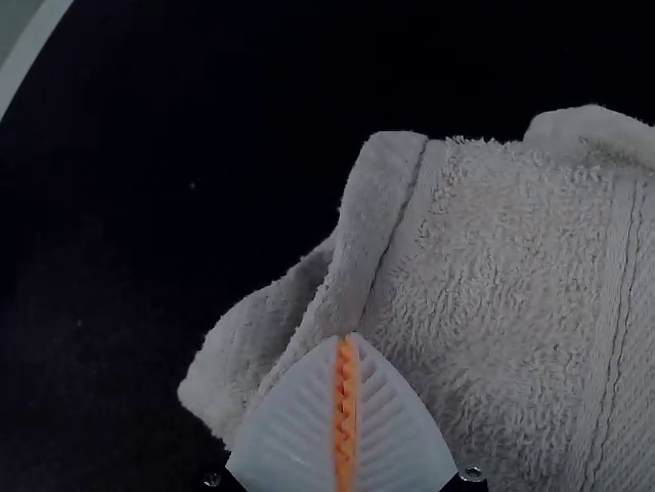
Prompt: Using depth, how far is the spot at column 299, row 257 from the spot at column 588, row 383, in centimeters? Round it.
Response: 10 cm

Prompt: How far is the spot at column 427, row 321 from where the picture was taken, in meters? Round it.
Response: 0.14 m

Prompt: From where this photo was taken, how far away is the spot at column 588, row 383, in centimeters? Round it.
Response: 12 cm

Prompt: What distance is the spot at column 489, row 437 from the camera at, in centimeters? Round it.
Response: 12 cm

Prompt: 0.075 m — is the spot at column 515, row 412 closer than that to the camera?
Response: no

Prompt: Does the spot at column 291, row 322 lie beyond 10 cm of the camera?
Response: yes

